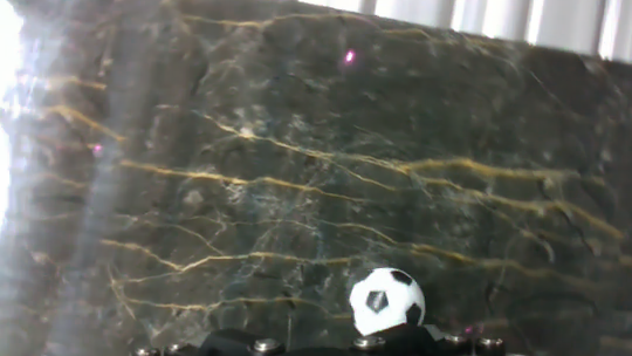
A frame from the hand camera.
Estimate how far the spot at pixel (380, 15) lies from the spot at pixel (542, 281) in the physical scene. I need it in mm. Around 159 millimeters.
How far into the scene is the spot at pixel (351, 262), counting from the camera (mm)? Around 268 millimeters.
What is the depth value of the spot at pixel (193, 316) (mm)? Around 268 millimeters.
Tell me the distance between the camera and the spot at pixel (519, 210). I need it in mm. Around 267 millimeters.
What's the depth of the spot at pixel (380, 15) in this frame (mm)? Around 274 millimeters.
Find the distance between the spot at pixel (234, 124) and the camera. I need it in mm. Around 271 millimeters.
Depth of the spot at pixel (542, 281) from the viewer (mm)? Around 266 millimeters.
